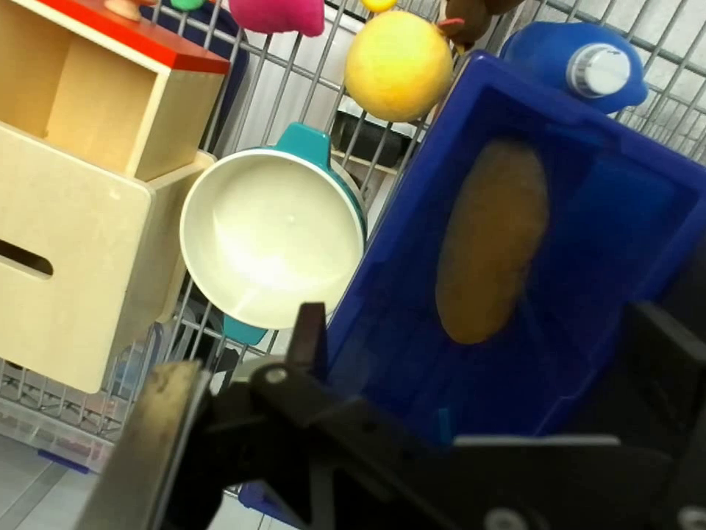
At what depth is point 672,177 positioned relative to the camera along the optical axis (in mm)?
246

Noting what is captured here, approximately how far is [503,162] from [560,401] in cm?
14.5

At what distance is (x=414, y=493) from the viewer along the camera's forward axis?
75 mm

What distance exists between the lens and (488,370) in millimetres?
411

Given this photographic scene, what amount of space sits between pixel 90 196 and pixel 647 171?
0.296 m

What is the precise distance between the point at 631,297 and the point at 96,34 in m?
0.322

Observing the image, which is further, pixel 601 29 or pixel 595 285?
pixel 595 285

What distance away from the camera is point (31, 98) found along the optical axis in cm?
37.6

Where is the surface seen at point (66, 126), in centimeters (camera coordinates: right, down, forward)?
(-21.0, -10.2, 40.7)

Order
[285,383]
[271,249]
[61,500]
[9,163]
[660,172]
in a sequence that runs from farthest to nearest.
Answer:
[61,500], [271,249], [9,163], [660,172], [285,383]

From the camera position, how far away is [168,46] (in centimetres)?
30.0

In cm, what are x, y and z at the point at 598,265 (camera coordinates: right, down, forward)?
(15.0, 0.0, 32.3)

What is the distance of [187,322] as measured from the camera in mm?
473

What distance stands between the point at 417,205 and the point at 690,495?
0.701 feet

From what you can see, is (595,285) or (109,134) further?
(109,134)

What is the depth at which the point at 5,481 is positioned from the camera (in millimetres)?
1092

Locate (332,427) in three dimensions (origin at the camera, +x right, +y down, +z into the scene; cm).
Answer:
(-0.3, 2.7, 9.1)

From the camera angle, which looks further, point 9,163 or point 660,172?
point 9,163

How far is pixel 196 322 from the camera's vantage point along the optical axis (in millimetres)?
480

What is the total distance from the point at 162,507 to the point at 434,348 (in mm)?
353

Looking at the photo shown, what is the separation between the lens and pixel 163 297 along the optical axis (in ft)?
1.432

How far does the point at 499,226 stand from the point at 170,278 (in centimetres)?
26.2

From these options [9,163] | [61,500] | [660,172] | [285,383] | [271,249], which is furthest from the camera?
[61,500]
